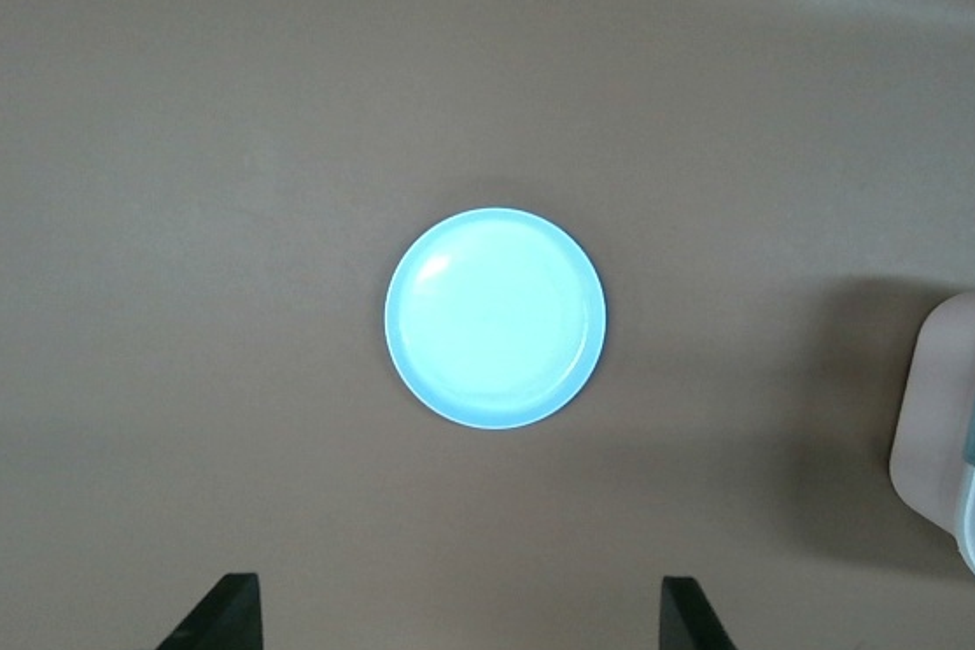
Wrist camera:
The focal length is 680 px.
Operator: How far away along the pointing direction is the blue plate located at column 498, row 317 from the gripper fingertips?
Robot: 42.7 cm
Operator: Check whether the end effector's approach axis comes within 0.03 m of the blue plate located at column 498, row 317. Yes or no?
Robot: no
